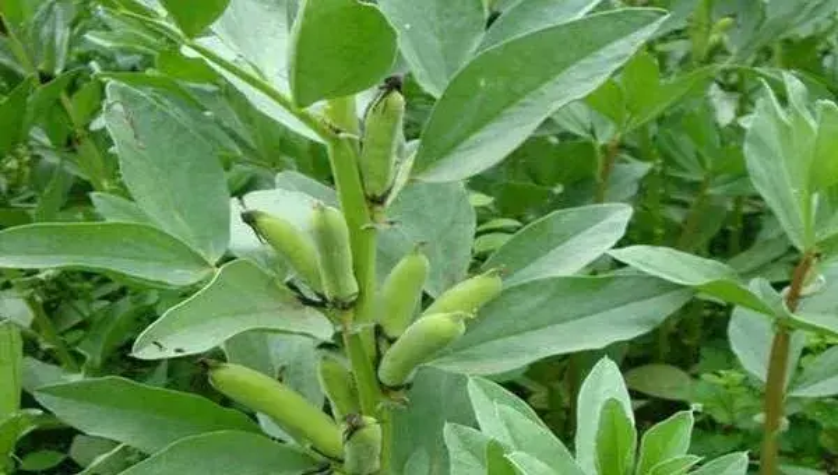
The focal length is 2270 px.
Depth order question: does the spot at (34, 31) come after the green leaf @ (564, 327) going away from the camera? yes
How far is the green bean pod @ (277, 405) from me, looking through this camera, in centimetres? The camera is 82.1 cm from the green bean pod @ (277, 405).
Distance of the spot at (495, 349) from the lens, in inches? 33.0 in.
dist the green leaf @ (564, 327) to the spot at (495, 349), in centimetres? They're about 2.7 cm apart.
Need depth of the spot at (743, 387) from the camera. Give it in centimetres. 104.2 cm, roughly.
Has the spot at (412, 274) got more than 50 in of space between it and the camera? no
